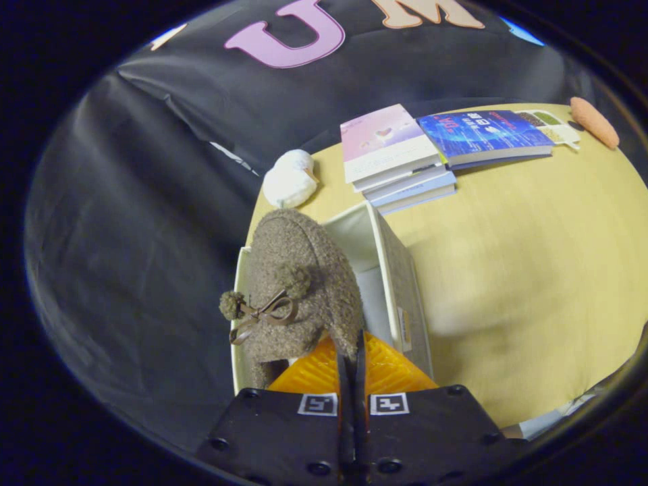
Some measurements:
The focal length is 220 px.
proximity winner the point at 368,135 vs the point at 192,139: The point at 368,135.
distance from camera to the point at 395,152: 308 mm.
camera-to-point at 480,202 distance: 288 mm.
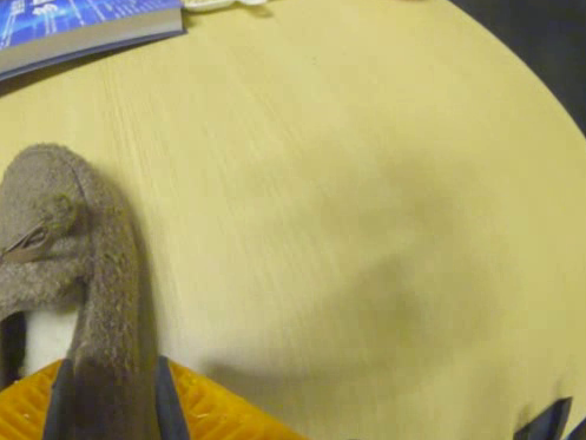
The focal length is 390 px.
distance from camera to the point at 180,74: 301 mm.
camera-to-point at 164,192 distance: 250 mm.
